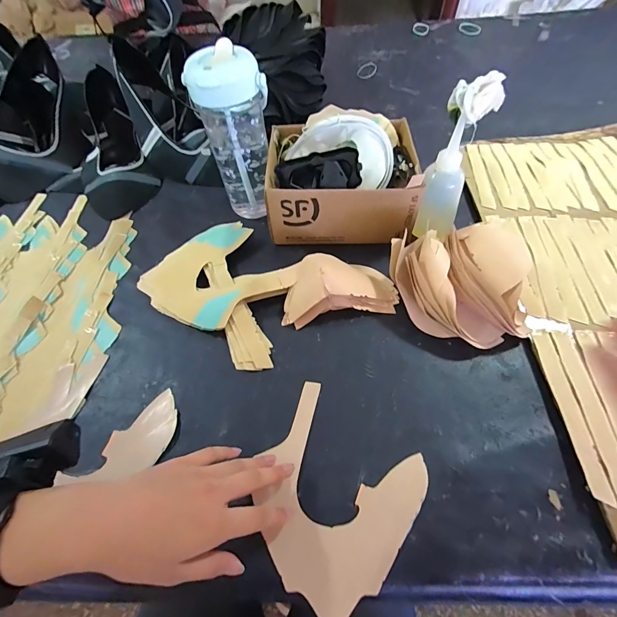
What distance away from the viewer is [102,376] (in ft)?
1.347

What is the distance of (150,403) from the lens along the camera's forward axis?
0.388 metres

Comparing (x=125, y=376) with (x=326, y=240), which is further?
(x=326, y=240)

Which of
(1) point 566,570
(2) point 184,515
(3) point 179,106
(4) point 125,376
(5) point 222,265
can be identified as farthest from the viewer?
(3) point 179,106

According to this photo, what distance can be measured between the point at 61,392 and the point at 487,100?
580 mm

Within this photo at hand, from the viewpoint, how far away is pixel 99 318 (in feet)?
1.471

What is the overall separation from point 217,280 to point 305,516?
0.997 feet

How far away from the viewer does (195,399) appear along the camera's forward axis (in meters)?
0.388

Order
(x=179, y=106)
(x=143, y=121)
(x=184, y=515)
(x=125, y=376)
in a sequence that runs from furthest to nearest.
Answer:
(x=179, y=106) → (x=143, y=121) → (x=125, y=376) → (x=184, y=515)

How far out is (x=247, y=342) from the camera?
41.2 cm

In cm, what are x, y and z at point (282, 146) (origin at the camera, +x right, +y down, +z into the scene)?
(-4.0, -24.3, 50.0)

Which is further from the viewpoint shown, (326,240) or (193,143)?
(193,143)

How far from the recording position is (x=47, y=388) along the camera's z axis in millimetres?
397

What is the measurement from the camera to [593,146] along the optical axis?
57.2 cm

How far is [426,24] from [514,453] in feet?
3.552

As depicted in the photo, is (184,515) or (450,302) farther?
(450,302)

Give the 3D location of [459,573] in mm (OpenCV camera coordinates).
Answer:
(132, 232, 290)

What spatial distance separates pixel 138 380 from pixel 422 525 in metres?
0.344

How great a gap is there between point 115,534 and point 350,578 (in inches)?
7.63

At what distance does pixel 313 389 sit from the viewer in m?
0.383

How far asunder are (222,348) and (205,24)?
1.128 meters

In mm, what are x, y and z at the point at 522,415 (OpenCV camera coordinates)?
(228, 114, 352)

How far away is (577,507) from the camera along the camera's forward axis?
30.6 cm
